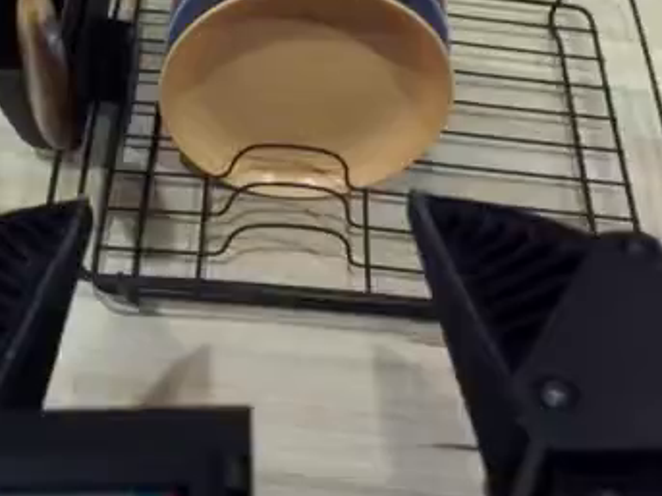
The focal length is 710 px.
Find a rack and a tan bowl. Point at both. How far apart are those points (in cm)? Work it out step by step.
Rack: pixel (543, 151), depth: about 53.7 cm
Tan bowl: pixel (311, 66), depth: about 42.7 cm
Difference in the image plane: about 19.5 cm
Depth difference = 53.7 - 42.7 = 11.0 cm
Total distance = sqrt(difference in the image plane^2 + depth difference^2) = sqrt(19.5^2 + 11.0^2) = 22.4 cm
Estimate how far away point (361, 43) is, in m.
0.414
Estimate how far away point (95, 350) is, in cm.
43.7
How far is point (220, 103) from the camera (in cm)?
45.0
